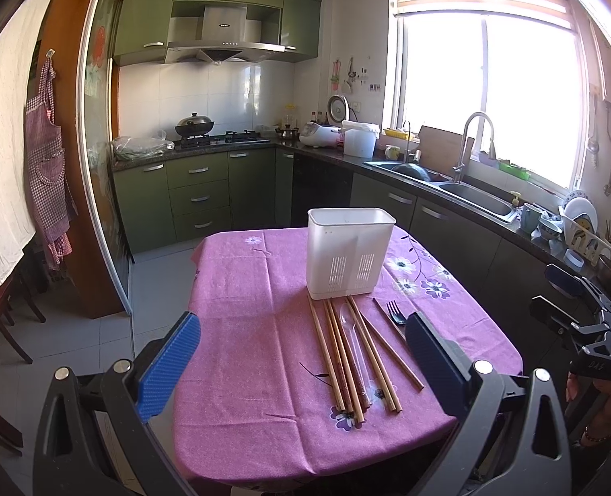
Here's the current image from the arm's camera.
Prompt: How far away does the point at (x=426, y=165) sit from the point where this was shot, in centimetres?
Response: 132.6cm

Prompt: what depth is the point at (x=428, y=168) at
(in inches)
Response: 51.7in

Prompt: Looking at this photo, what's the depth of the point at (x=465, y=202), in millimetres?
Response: 811mm

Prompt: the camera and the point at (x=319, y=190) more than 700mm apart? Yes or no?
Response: Yes

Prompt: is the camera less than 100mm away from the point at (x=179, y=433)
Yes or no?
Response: No

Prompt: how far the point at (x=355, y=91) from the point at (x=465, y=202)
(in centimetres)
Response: 142.0cm

